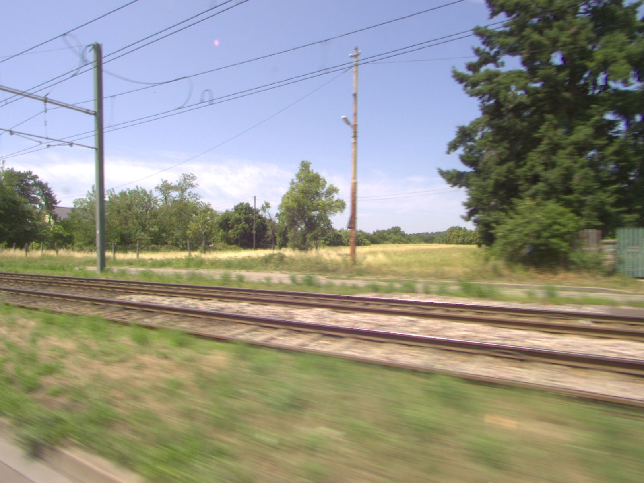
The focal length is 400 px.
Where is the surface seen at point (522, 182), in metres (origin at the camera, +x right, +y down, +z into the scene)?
(10.54, -2.98, 21.22)

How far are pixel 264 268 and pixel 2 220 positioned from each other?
42875mm

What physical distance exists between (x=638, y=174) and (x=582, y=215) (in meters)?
3.83

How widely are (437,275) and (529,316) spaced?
374 inches

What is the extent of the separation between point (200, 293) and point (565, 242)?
1387cm

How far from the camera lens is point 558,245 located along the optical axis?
1559 centimetres

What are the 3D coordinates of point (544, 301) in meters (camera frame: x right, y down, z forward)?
(5.22, 1.37, 9.43)

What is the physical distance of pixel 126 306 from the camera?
951 centimetres

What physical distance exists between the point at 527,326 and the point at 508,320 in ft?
3.74

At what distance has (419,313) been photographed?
7.92 meters

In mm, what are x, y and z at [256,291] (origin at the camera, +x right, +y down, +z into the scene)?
(-2022, 1461, 12032)

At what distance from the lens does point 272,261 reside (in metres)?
22.6

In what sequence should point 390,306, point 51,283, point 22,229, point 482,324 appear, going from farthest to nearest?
point 22,229 > point 51,283 > point 390,306 > point 482,324

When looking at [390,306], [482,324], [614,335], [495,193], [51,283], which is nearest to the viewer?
[614,335]

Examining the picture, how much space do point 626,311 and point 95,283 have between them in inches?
605

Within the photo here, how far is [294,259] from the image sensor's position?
22.5m

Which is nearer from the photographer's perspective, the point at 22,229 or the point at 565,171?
the point at 565,171

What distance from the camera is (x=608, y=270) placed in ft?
50.4

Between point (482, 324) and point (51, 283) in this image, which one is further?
point (51, 283)

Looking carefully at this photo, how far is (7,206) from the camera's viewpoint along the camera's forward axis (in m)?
48.6

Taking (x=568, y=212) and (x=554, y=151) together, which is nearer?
(x=568, y=212)

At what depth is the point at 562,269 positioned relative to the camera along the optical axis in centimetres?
1569

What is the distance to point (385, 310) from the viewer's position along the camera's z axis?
9.30m
